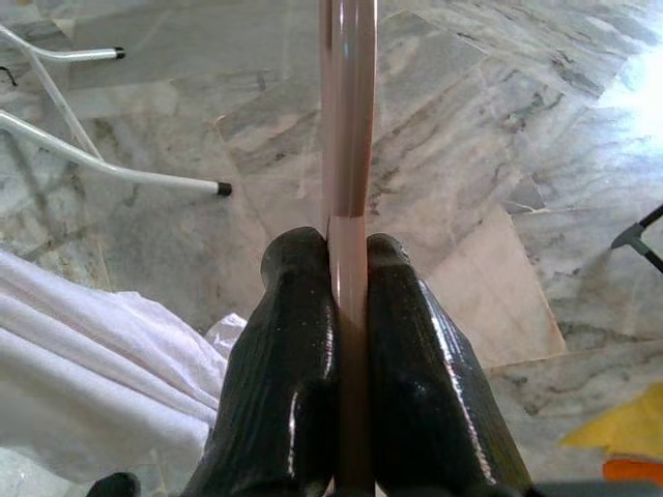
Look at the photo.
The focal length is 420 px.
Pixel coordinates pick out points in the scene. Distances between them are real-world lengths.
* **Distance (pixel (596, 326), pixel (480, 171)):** 402 millimeters
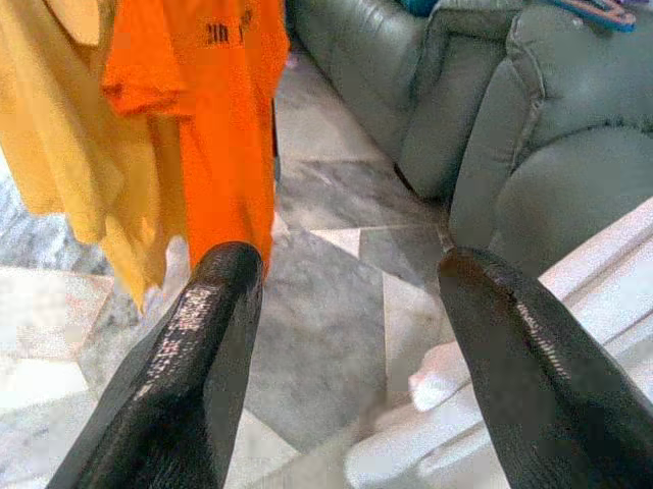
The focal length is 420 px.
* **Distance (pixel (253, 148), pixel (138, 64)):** 235 millimeters
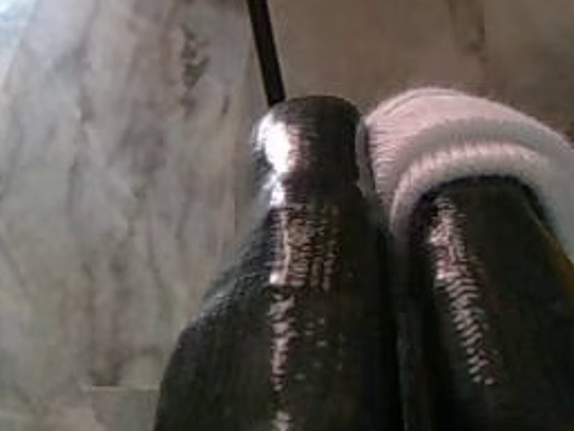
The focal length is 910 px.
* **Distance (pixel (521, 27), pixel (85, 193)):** 585 millimeters
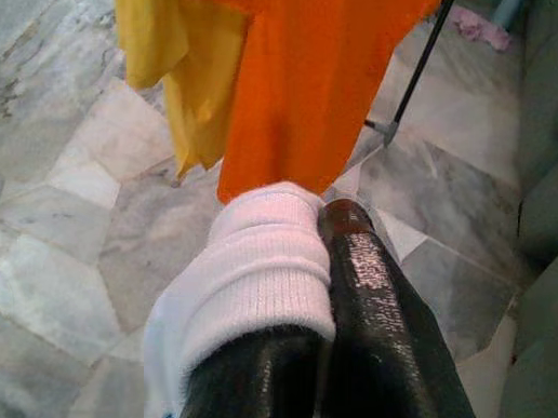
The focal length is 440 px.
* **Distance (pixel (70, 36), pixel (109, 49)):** 131 millimeters
